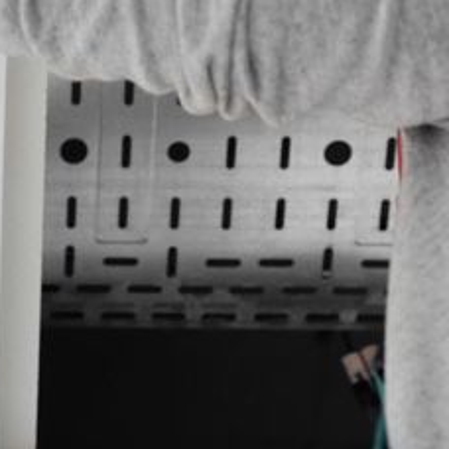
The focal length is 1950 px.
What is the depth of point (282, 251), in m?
1.649
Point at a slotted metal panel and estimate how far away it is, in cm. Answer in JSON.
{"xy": [211, 213], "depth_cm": 163.2}
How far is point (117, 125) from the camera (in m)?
1.611
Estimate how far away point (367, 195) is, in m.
1.635
